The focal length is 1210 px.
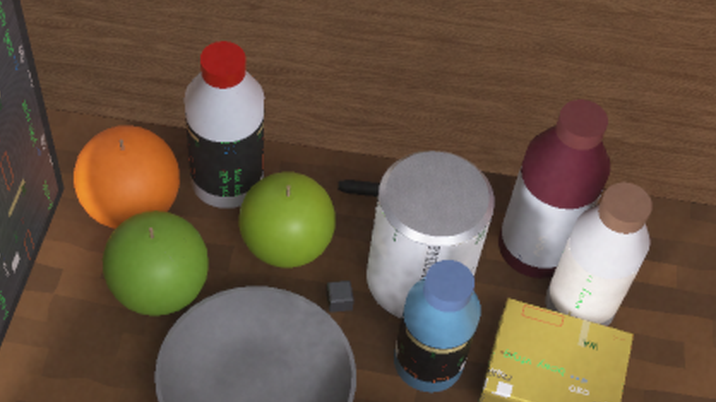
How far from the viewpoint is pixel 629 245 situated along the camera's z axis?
2.532ft

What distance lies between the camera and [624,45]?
2243 mm

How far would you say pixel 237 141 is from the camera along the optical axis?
0.827 metres

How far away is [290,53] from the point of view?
7.151 feet

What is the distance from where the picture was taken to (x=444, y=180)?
785 mm

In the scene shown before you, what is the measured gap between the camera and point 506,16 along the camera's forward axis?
2.265 m

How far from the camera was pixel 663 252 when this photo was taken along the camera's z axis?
898mm

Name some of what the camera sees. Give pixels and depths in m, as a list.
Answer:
- bottle (225, 127): 0.812 m

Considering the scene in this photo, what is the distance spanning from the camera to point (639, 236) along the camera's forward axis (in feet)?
2.537
